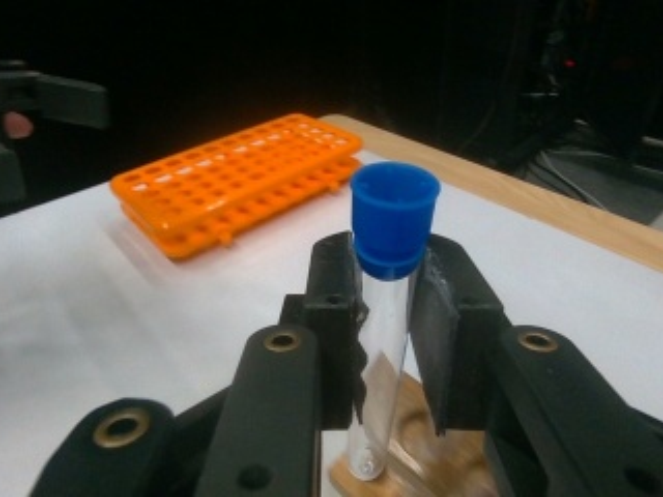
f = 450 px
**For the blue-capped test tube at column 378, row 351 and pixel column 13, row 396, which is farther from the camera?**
pixel column 13, row 396

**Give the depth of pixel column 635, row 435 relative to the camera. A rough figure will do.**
about 5 cm

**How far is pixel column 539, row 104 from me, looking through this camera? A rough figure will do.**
about 171 cm

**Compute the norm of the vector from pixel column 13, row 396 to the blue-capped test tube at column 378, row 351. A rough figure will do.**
about 32 cm

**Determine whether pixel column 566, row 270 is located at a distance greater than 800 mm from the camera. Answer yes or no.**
no

